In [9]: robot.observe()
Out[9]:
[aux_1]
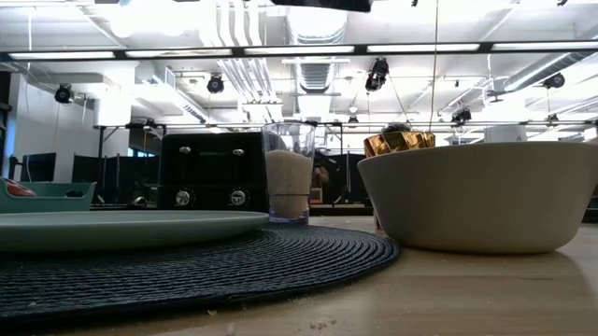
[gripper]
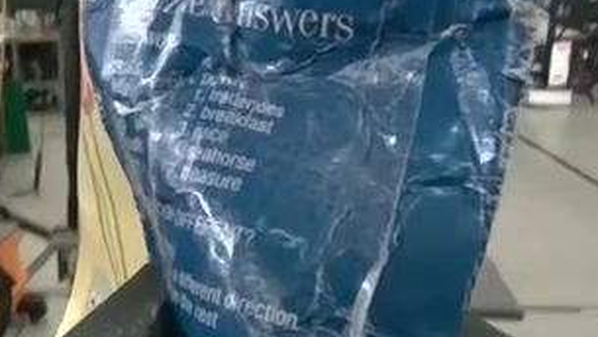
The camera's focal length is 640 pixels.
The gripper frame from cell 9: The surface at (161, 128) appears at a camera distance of 73 millimeters.
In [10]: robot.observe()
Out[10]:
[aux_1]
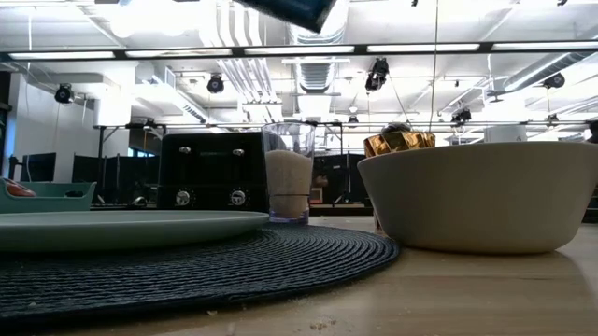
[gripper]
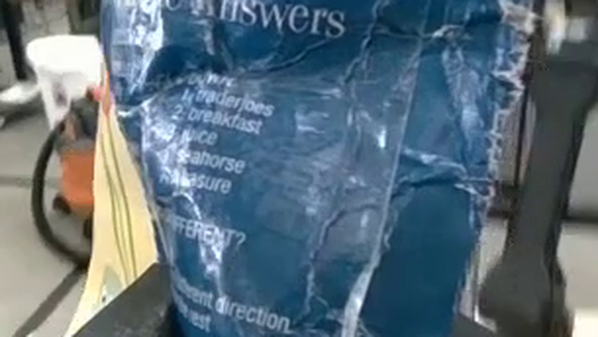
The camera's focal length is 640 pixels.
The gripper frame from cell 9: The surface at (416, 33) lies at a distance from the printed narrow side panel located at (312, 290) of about 30 millimeters.
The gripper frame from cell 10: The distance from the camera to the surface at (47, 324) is 2285 millimeters.
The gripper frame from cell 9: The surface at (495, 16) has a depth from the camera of 71 millimeters.
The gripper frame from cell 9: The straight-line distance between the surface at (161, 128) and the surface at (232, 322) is 24 millimeters.
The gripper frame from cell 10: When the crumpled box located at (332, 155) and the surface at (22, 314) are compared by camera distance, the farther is the surface at (22, 314).
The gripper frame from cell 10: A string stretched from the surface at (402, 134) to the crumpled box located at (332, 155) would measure 8 millimeters.
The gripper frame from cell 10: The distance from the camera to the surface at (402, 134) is 70 millimeters.
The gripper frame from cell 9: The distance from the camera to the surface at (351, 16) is 69 millimeters.
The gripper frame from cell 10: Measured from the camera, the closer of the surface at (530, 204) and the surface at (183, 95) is the surface at (183, 95).
